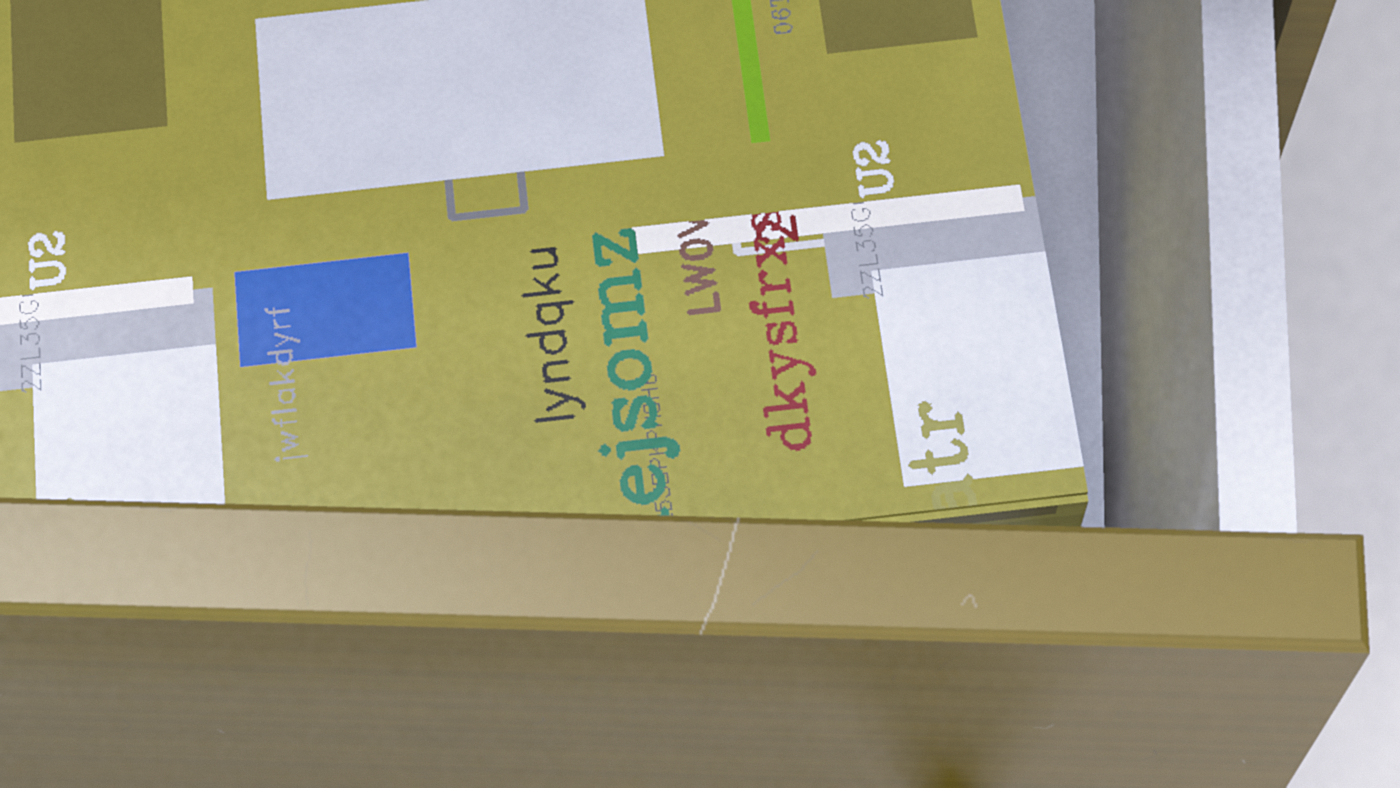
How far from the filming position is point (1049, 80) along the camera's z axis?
1.484 feet

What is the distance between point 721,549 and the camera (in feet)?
0.939

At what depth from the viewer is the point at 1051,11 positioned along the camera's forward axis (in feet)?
1.499

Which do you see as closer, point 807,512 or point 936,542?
point 936,542

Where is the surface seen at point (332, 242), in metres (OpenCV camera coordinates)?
(-0.052, -0.022, 0.423)

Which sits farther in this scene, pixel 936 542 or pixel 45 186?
pixel 45 186

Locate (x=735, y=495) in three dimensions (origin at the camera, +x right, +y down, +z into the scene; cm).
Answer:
(0.5, 1.4, 40.7)

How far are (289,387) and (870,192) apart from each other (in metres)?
0.087

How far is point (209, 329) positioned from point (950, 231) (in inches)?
4.15

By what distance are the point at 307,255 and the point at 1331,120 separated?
0.159 metres

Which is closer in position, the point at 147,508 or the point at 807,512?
the point at 147,508

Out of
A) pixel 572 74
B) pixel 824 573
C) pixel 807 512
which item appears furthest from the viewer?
pixel 572 74

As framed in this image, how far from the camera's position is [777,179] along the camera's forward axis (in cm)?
42.6

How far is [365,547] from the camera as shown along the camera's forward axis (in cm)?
28.7

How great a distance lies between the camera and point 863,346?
16.36 inches

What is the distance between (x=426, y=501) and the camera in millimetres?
408

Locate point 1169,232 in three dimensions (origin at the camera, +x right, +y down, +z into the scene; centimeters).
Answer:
(5.7, -2.0, 36.0)

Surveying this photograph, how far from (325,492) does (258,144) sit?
5.5 centimetres

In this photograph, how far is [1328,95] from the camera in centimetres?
46.0

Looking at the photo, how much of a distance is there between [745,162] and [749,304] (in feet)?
0.073

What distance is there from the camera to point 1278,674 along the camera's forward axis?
289mm

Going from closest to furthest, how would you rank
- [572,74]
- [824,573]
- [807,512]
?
[824,573], [807,512], [572,74]

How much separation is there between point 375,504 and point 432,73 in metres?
0.067
